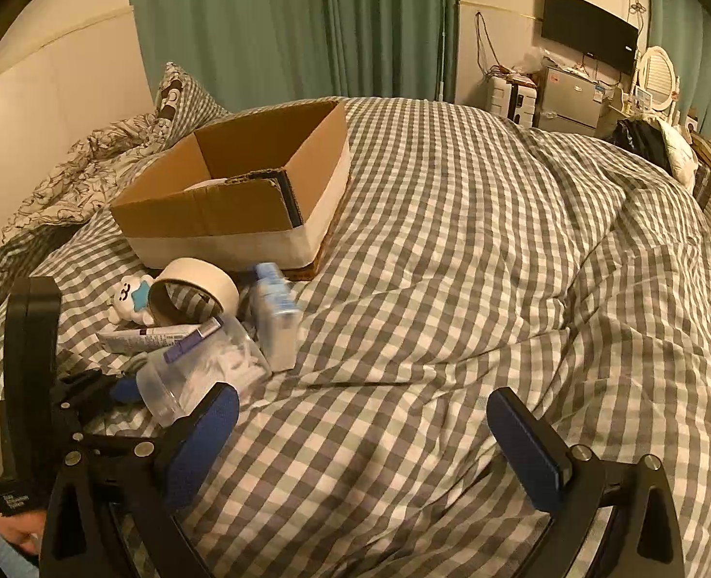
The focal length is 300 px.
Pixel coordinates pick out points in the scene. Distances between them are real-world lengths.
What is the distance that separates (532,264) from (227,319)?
0.921 ft

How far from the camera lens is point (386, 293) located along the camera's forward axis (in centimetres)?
24.5

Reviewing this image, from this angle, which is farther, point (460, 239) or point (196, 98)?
point (196, 98)

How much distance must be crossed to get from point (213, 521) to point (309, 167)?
10.13 inches

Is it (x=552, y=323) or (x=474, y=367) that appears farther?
(x=552, y=323)

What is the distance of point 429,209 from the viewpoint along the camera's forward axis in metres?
0.314

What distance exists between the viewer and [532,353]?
209mm

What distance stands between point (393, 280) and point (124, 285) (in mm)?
264

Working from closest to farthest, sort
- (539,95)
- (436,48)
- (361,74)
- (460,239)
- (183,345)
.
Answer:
(183,345)
(460,239)
(539,95)
(436,48)
(361,74)

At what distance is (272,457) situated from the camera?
0.485 feet

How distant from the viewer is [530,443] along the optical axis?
0.220 ft

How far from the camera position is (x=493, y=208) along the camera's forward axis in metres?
0.310

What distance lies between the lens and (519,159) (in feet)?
1.296

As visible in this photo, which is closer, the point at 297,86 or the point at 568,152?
the point at 568,152

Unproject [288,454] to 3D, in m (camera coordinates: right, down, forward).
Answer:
(-0.039, 0.095, 0.150)

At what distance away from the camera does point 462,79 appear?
164.3 centimetres

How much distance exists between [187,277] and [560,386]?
0.300m

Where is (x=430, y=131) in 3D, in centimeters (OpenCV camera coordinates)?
(12.6, -26.9, 44.8)

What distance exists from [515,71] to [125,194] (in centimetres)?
205.0

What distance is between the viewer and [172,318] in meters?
0.250

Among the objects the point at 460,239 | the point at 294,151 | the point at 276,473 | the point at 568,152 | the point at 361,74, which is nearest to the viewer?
the point at 276,473

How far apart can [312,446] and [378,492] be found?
4.8cm

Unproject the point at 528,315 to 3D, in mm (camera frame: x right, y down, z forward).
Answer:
(157, 23, 238)
